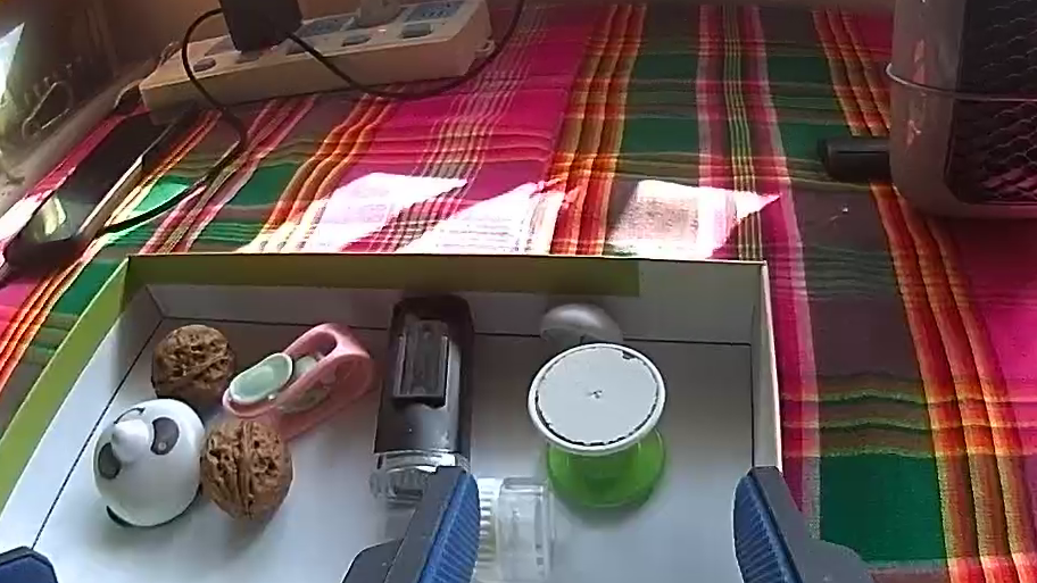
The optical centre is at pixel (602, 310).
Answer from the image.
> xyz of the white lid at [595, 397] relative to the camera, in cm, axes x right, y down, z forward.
(-0.1, 2.1, 17.2)
